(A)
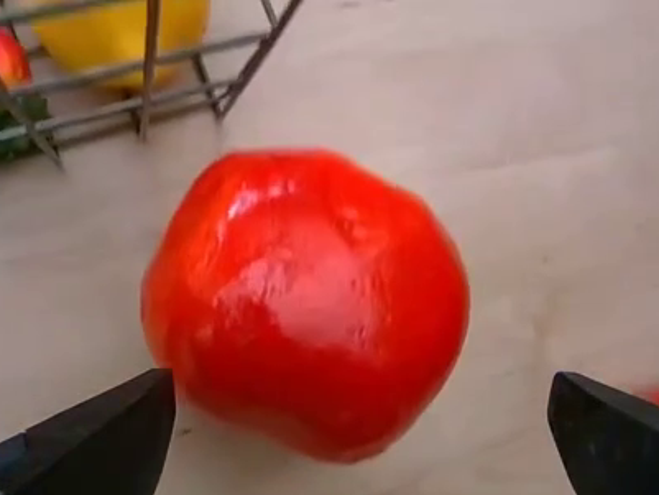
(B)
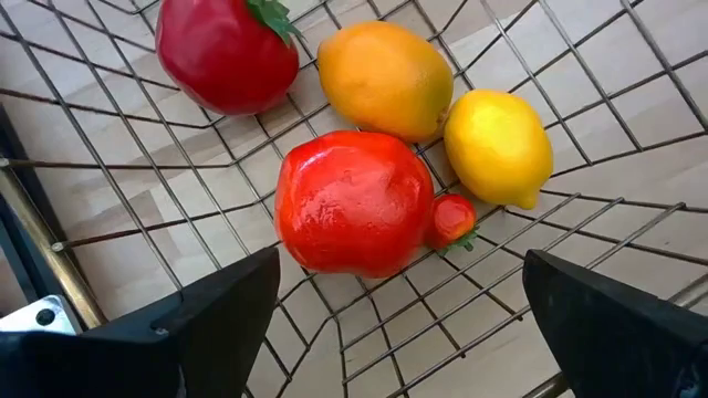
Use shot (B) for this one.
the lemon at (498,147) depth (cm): 17.8
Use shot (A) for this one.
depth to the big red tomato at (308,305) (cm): 11.1
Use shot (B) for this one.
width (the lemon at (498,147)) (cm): 5.5
